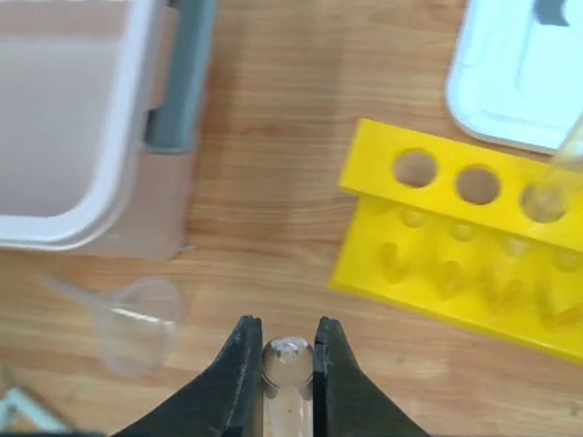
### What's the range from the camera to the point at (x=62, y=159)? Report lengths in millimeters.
about 440mm

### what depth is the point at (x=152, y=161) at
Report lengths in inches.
about 12.7in

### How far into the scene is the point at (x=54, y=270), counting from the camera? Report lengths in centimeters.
about 41.6cm

